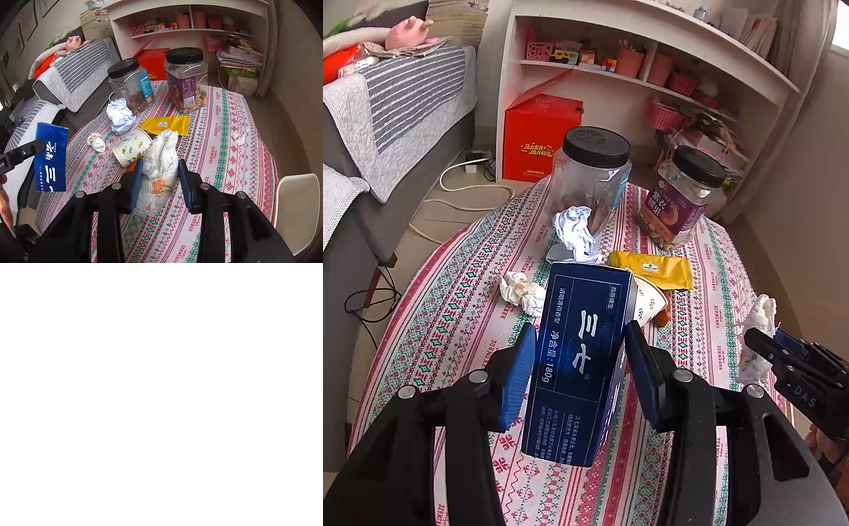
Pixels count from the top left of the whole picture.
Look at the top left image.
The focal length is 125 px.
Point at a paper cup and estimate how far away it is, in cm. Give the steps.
Location: (132, 150)
Edges: (117, 160), (148, 135)
Span in the image = √((148 - 117)² + (160 - 135)²) = 40 px
Actual span ≈ 8.3 cm
Distance = focal length · actual span / span in the image = 125 · 8.3 / 40 = 25.9 cm
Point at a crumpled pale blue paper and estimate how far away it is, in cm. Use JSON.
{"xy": [121, 116], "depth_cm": 32.4}
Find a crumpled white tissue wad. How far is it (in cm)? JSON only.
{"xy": [161, 172], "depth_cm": 11.0}
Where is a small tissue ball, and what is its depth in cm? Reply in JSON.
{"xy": [97, 141], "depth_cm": 29.8}
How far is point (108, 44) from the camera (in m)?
0.77
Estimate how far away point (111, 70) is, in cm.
28.5
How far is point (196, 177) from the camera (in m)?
0.09
